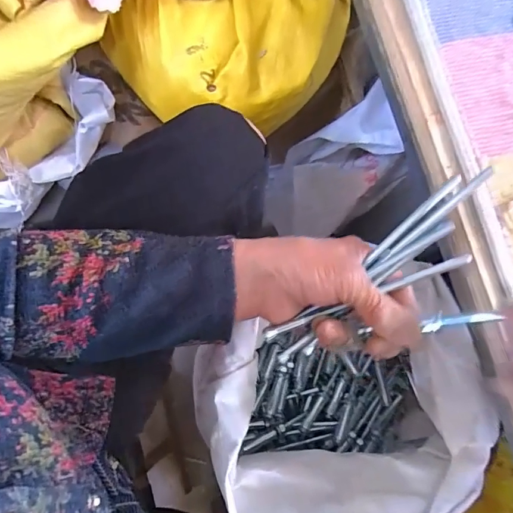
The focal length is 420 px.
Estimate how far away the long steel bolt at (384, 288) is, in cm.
29.4
